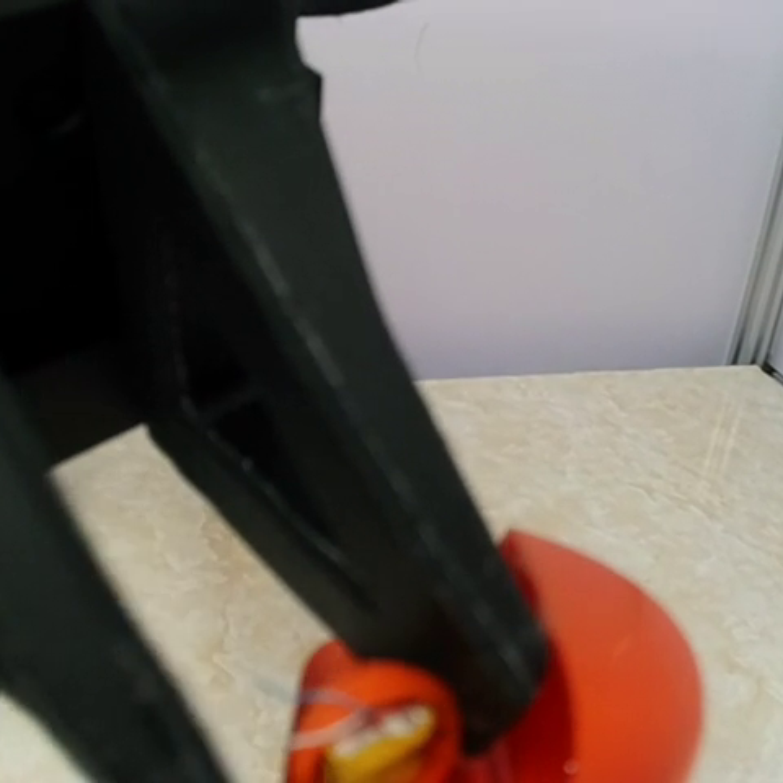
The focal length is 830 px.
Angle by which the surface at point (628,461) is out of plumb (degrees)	90°
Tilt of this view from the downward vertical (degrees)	63°
